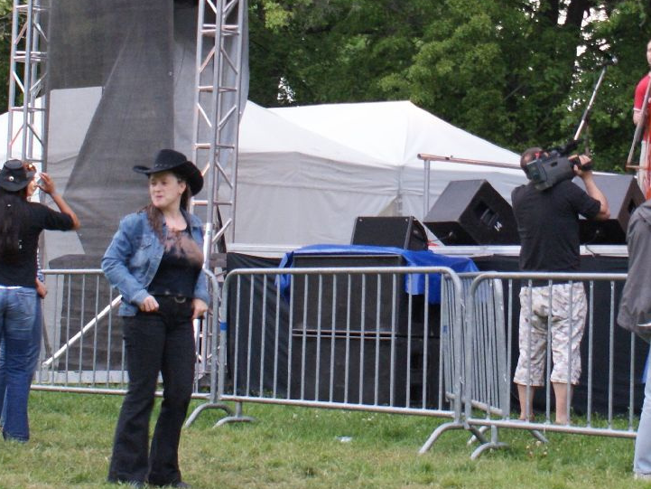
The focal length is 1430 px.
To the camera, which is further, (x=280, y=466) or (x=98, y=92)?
(x=98, y=92)

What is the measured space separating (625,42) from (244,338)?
13.8 metres

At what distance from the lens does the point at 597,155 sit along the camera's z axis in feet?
74.3

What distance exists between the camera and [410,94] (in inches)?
885

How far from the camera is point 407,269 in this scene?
28.7 ft

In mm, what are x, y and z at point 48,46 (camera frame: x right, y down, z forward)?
(-2732, -1952, 14158)

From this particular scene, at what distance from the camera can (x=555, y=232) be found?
9.01 metres

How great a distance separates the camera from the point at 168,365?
7.11m

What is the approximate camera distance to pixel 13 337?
898 centimetres

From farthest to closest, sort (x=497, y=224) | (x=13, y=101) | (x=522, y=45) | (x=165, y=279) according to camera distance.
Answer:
(x=522, y=45), (x=13, y=101), (x=497, y=224), (x=165, y=279)

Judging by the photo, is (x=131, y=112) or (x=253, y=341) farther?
(x=131, y=112)

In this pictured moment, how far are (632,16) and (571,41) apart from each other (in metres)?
1.47

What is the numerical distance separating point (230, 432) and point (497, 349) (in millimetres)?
1924

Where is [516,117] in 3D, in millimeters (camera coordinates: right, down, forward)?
(3118, -2083, 23233)

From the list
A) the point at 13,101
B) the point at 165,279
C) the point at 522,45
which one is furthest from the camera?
the point at 522,45

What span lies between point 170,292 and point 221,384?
10.3 feet

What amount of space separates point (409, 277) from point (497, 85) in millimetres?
13906

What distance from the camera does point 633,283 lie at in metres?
7.32

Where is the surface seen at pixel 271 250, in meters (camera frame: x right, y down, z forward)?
(-0.45, 0.05, 11.82)

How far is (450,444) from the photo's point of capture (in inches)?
351

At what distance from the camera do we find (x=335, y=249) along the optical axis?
10.8m

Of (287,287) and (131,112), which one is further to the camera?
(131,112)

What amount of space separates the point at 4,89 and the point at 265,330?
16.9 metres
